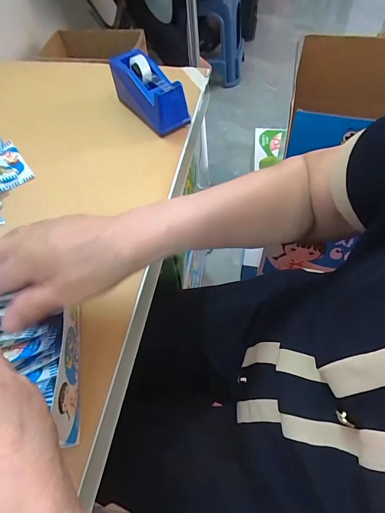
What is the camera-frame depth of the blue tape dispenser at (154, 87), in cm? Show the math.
Opposite edges: (112, 57), (187, 124)
Actual size across the line of sight ≈ 16.3 cm
Apparent size = √((187 − 112)² + (124 − 57)²) = 101 px
Focal length ≈ 310 px
Depth = focal length × actual size / apparent size = 310 × 16.3 / 101 = 50.0 cm
